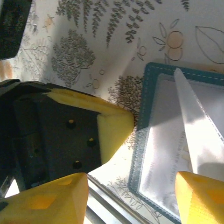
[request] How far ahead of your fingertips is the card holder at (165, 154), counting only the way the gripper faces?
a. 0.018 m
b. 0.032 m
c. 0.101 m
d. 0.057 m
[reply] b.
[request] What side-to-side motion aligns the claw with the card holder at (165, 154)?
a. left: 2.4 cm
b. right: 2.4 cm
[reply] b.
